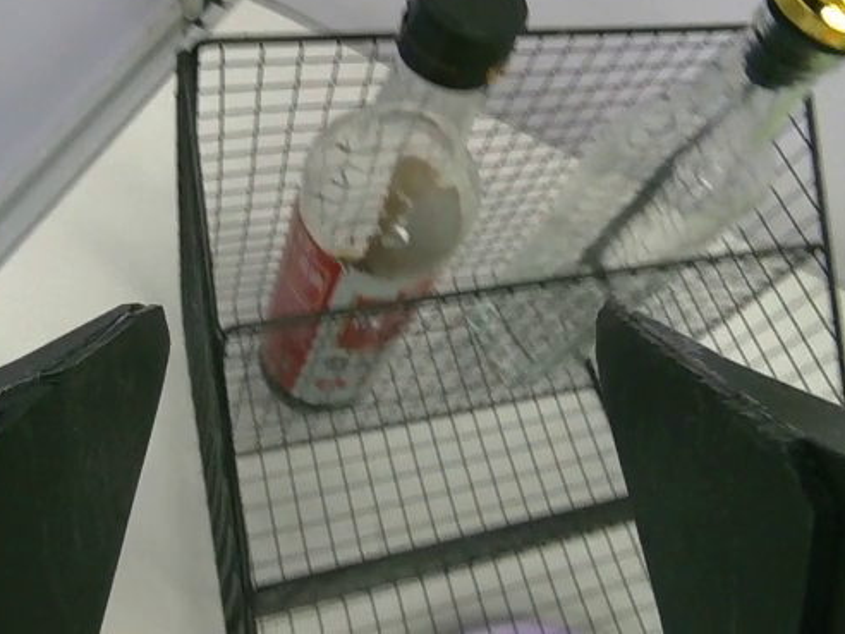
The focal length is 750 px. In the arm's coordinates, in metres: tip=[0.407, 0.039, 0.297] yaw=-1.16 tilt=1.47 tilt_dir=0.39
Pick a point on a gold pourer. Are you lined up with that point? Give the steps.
Gold pourer: at (832, 0)
Where the gripper would land, going straight down: (264, 570)
Error right in the image ≈ 0.124 m
Error up in the image ≈ 0.102 m
Image right, in the arm's axes = (cos(yaw), sin(yaw)) = (cos(-1.16), sin(-1.16)) = (0.399, -0.917)
Image up, in the arm's axes = (-sin(yaw), cos(yaw)) = (0.917, 0.399)
Move = error right · image right + error up · image up = 0.124 · (0.399, -0.917) + 0.102 · (0.917, 0.399) = (0.143, -0.073) m
Target = tip + move = (0.407, 0.039) + (0.143, -0.073) = (0.550, -0.034) m
Length of the move = √(0.143² + (-0.073)²) = 0.161 m
Lined up (within 0.02 m)? 0.161 ≥ 0.02, so no
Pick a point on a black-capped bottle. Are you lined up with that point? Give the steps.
Black-capped bottle: at (380, 239)
Where the gripper would land, going straight down: (264, 570)
Error right in the image ≈ 0.014 m
Error up in the image ≈ 0.068 m
Image right, in the arm's axes = (cos(yaw), sin(yaw)) = (cos(-1.16), sin(-1.16)) = (0.399, -0.917)
Image up, in the arm's axes = (-sin(yaw), cos(yaw)) = (0.917, 0.399)
Move = error right · image right + error up · image up = 0.014 · (0.399, -0.917) + 0.068 · (0.917, 0.399) = (0.068, 0.014) m
Target = tip + move = (0.407, 0.039) + (0.068, 0.014) = (0.475, 0.053) m
Length of the move = √(0.068² + 0.014²) = 0.069 m
Lined up (within 0.02 m)? 0.069 ≥ 0.02, so no
